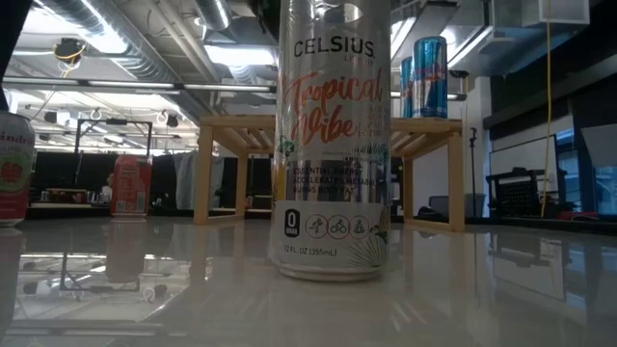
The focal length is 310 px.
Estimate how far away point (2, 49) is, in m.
0.390
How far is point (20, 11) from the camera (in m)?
0.399
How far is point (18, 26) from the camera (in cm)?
40.1
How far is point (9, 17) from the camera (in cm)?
38.8
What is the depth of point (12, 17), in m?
0.391
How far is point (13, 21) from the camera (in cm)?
39.4
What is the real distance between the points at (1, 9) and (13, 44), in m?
0.042
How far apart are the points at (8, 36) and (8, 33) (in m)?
0.003
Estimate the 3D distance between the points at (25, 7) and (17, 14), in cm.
1.5
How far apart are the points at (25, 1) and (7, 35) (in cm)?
5.0
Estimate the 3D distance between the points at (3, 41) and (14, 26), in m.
0.025
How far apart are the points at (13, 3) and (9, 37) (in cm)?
4.1
